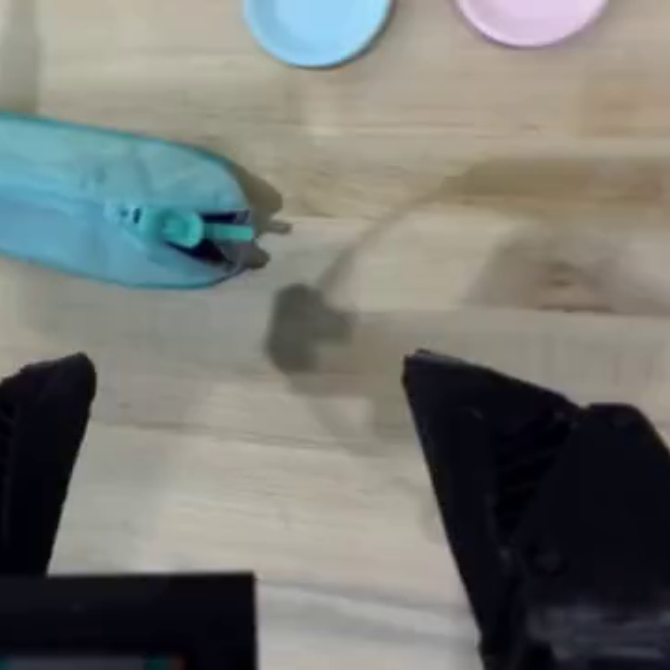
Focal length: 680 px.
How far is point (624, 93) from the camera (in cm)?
35.1
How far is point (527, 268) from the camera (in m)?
0.37
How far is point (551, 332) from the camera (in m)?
0.37
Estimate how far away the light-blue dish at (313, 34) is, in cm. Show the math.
Actual size ≈ 6.6 cm
Edge pixels: (254, 33), (376, 33)
Size in the image = 376 − 254 = 122 px
Distance = focal length × actual size / size in the image = 680 × 6.6 / 122 = 36.8 cm
